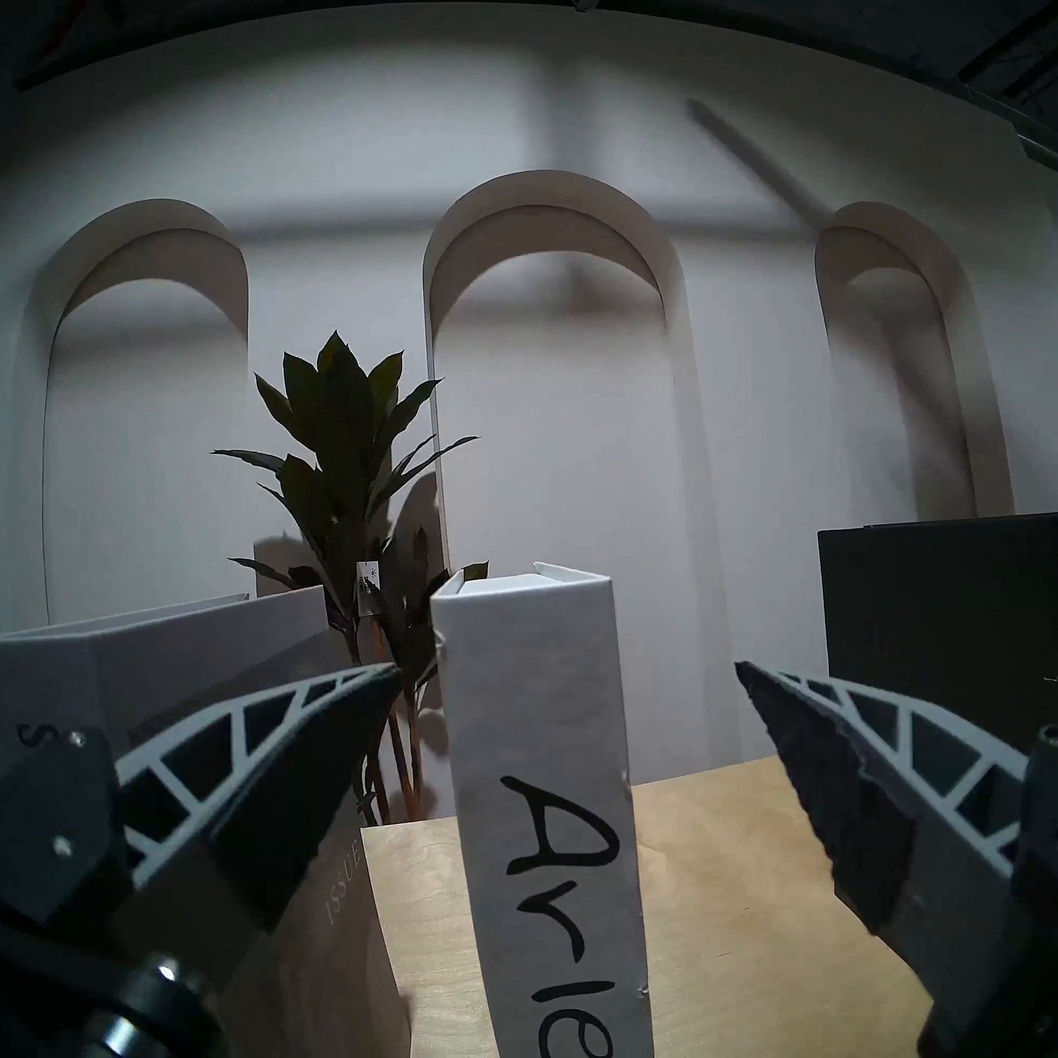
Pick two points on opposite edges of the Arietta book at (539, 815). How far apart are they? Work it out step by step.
True size ≈ 3.9 cm
Edge pixels: (458, 823), (633, 807)
Size in pixels = √((633 - 458)² + (823 - 807)²) = 176 px
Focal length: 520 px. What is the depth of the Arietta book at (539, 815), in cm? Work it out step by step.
Depth = focal length × true size / size in pixels = 520 × 3.9 / 176 = 11.5 cm
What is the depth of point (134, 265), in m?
1.423
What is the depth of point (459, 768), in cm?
10.7
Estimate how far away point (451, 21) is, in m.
1.497
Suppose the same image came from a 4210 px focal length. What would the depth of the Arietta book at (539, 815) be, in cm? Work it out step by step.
Depth = focal length × true size / size in pixels = 4210 × 3.9 / 176 = 93.3 cm
